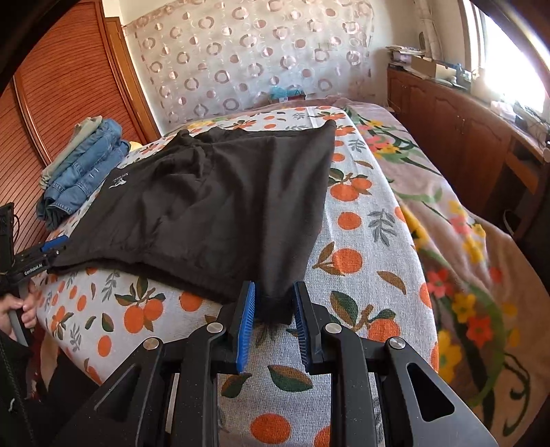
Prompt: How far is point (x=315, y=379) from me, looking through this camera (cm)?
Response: 9.5cm

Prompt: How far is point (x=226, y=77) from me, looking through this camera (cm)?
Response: 156.8cm

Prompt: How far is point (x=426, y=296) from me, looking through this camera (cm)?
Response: 10.9cm

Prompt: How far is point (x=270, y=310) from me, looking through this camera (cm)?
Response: 12.3cm

